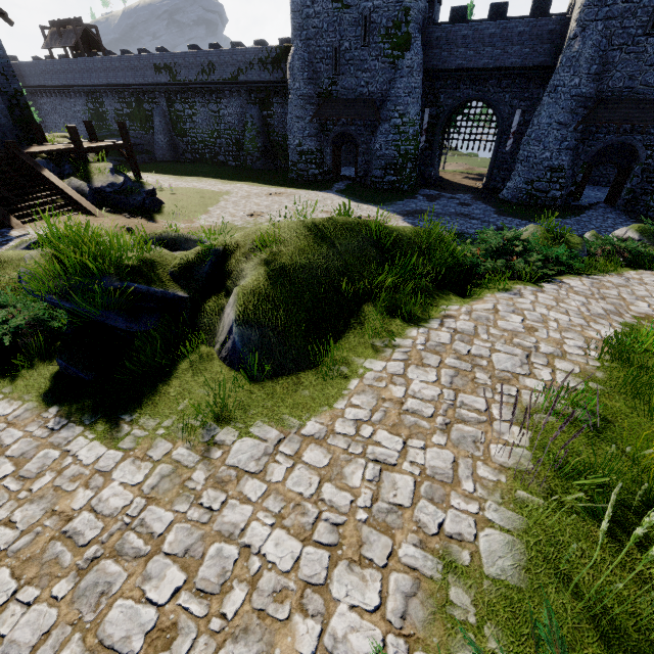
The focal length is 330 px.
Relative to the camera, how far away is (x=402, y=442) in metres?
3.88

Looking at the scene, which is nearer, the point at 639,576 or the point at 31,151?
the point at 639,576

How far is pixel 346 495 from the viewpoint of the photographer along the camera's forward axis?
3414 millimetres

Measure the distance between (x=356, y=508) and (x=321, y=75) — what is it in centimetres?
3282

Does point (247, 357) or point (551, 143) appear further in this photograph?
point (551, 143)

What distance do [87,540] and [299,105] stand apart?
108 ft

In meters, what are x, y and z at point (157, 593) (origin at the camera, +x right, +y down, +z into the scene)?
(-1.45, 2.29, 2.81)

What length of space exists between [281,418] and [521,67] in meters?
31.8

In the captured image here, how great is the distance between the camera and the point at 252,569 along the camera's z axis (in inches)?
114

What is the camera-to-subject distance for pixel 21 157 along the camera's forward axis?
1515 centimetres

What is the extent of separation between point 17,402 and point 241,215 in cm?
1811

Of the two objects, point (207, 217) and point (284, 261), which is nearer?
point (284, 261)

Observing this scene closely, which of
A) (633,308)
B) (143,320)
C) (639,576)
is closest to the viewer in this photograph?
(639,576)

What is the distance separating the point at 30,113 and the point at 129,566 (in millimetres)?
27726

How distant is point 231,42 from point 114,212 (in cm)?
3063

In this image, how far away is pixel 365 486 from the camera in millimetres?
3471

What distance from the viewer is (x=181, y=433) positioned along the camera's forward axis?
13.9 ft

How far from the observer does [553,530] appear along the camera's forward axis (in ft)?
9.87

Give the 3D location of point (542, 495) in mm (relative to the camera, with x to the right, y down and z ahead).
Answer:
(2158, 1687, 3281)

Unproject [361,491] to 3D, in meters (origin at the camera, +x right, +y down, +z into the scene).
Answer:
(0.36, 1.72, 3.44)

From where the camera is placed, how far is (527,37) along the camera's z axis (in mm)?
22984

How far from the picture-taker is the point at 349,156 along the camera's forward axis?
3712 centimetres

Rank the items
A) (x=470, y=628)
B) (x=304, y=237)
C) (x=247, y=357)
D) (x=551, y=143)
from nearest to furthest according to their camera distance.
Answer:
(x=470, y=628) → (x=247, y=357) → (x=304, y=237) → (x=551, y=143)
